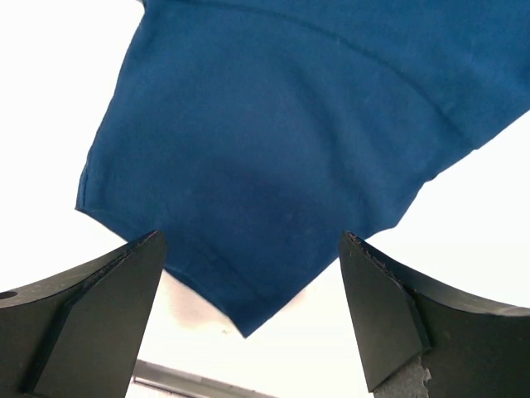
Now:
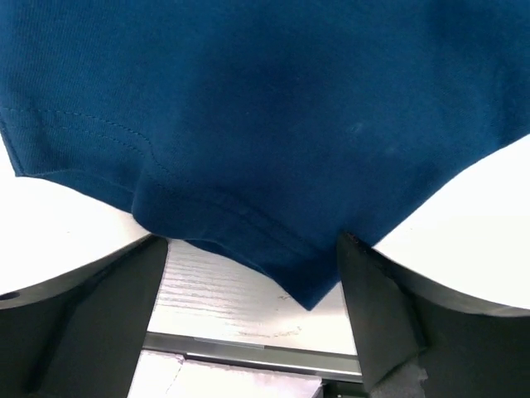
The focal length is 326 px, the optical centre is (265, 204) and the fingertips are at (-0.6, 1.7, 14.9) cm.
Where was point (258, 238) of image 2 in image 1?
[218, 278]
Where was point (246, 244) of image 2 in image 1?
[209, 281]
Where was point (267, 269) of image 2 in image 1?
[221, 301]
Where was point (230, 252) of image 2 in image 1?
[197, 286]
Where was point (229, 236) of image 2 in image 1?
[200, 274]
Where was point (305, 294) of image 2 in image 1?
[245, 325]
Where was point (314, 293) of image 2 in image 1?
[251, 325]
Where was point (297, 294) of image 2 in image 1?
[240, 324]
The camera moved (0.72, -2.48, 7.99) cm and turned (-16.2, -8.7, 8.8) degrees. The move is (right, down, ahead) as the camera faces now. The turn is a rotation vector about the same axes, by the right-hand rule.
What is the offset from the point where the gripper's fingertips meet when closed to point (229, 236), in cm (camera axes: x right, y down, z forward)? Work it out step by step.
In image 1: (200, 274)
Lens distortion: small
Without the rotation = (200, 274) rotated by (16.2, 8.7, -8.8) degrees = (255, 186)
Shift in y = 186 - 236 = -50 px
Pixels from centre = 186 - 204 = -18 px
Depth = (focal length · move down - pixels from centre · move ahead) / shift = (326 · (-2.48) - (-18) · 7.99) / (-50) = (-808.48 - (-143.82)) / (-50) = -664.66 / (-50) = 13.3 cm
Right of the camera = (x - centre x) · depth / focal length = (229 - 265) · 13.3 / 326 = -1.5 cm
Down from the camera = (y - centre y) · depth / focal length = (236 - 204) · 13.3 / 326 = 1.3 cm
Offset = (right, down, depth) - fingertips = (-1.5, 1.3, 13.3) - (-0.6, 1.7, 14.9) = (-0.9, -0.4, -1.6) cm
Between the fingers? maybe
